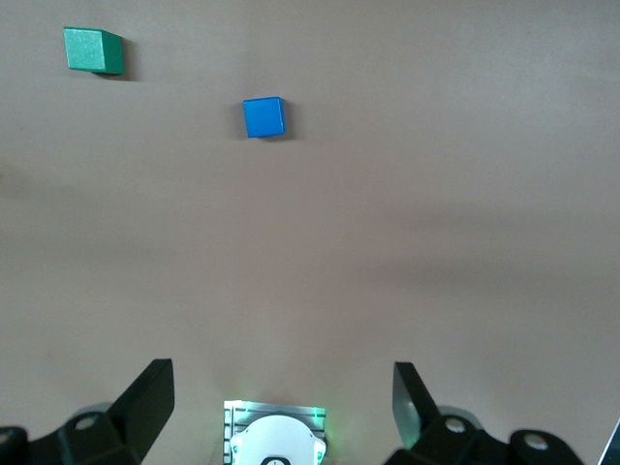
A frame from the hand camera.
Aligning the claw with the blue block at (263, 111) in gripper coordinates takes 51 millimeters left and 183 millimeters up.
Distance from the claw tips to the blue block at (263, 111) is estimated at 410 millimeters.
